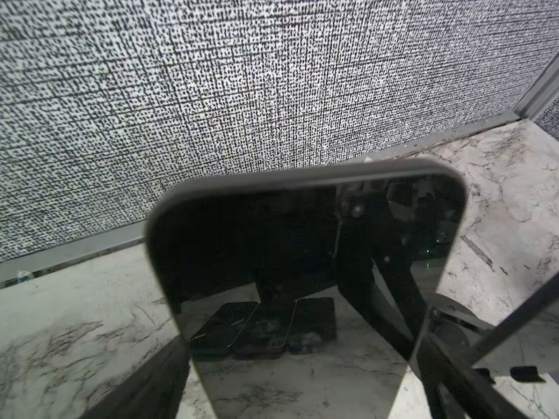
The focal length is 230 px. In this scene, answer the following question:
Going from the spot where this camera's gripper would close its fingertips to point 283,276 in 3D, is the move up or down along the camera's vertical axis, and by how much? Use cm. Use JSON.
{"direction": "up", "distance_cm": 3.9}

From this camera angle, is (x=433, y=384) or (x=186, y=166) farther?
(x=186, y=166)

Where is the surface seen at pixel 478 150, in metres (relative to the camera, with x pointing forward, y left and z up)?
(0.336, -0.310, 0.086)

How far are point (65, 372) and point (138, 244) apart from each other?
0.110 metres

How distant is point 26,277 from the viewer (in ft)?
0.823

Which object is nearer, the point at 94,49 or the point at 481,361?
the point at 481,361

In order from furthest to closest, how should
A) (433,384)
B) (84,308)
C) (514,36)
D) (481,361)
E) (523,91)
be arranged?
(523,91) → (514,36) → (84,308) → (481,361) → (433,384)

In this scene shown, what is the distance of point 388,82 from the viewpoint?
28.7 centimetres

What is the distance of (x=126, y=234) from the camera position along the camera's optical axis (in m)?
0.283

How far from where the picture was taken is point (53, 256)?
0.269 meters

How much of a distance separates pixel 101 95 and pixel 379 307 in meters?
0.248

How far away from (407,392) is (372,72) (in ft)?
1.005

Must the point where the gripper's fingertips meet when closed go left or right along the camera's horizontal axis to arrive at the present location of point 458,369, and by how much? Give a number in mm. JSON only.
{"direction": "right", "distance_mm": 47}

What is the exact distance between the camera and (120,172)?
255mm

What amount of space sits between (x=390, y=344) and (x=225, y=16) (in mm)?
233

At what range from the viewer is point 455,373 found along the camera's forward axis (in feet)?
0.218

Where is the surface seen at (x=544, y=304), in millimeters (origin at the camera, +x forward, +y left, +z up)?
(93, -121, -40)

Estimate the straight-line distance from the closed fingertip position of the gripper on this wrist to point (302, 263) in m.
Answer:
0.058

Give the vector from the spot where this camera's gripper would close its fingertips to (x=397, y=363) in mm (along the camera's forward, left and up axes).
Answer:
(-15, -33, 2)

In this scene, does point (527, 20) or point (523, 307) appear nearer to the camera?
point (523, 307)

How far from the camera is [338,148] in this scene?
13.16 inches

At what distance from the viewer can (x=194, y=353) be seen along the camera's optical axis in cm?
6.3

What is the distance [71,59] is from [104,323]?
0.642 ft

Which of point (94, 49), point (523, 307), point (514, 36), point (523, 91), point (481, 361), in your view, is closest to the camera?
point (523, 307)

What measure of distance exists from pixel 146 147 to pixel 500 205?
42.5 cm

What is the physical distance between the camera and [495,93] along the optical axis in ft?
1.225

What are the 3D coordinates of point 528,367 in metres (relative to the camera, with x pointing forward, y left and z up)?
(0.141, -0.171, -0.101)
